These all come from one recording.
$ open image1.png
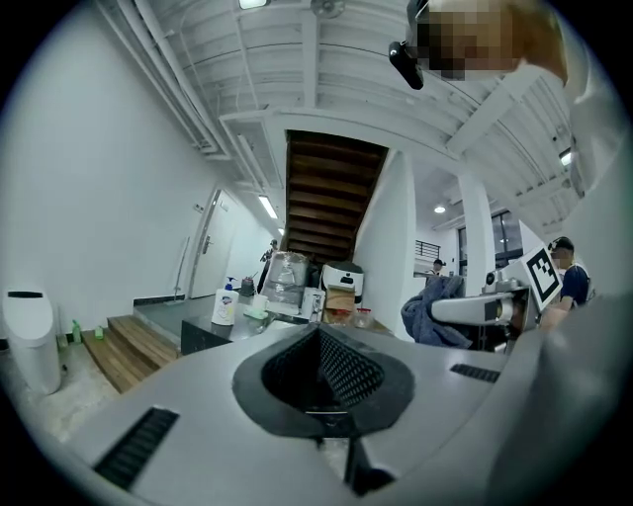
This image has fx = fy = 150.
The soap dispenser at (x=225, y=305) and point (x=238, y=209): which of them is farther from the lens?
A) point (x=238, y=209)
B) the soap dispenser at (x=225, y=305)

A

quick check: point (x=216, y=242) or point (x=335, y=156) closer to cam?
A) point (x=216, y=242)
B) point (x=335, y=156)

B

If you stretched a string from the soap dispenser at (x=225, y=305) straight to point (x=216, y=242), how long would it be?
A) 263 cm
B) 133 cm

A

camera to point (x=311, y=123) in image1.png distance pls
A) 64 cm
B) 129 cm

B

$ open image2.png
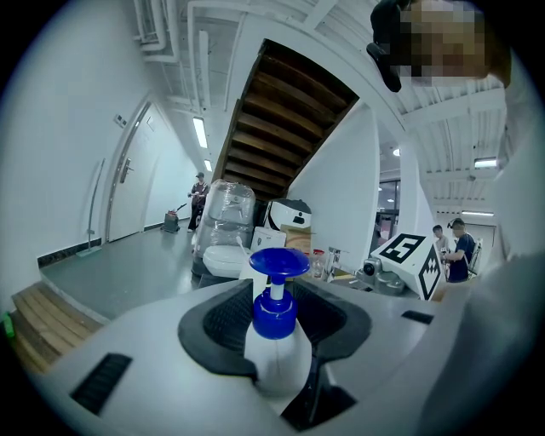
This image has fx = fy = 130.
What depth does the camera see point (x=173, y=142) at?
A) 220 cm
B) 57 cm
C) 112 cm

A

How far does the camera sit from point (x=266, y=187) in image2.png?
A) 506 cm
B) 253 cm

B

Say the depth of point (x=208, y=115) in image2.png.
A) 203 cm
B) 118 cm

A

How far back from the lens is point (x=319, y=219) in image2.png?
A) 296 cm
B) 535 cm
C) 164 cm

C

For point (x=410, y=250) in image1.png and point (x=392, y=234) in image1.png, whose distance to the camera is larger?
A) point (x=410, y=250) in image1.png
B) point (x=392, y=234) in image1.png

B

